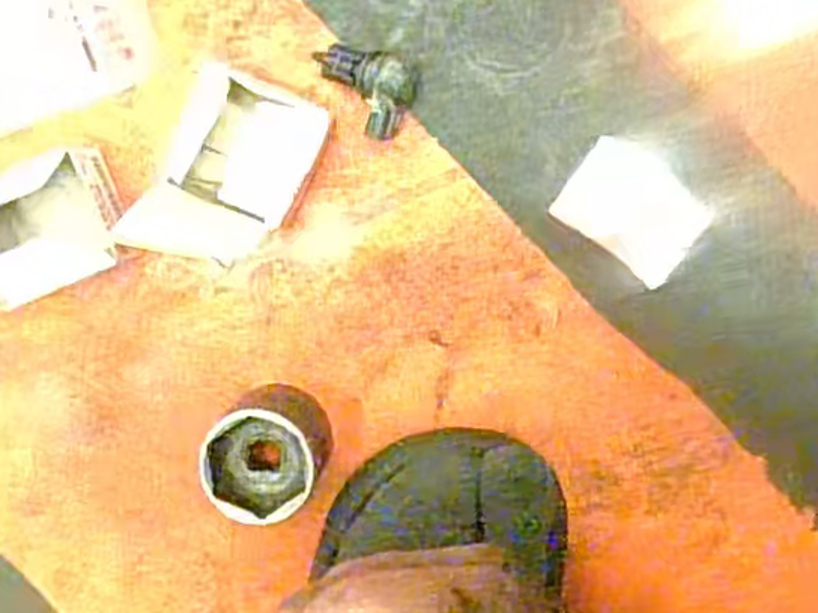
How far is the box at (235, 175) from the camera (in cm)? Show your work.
Edges: (276, 84), (180, 256)
Physical span ≈ 8.8 cm
Span in pixels = √((276 - 180)² + (256 - 84)²) = 197 px
Focal length ≈ 920 px
Depth = focal length × physical span / span in pixels = 920 × 8.8 / 197 = 41.1 cm
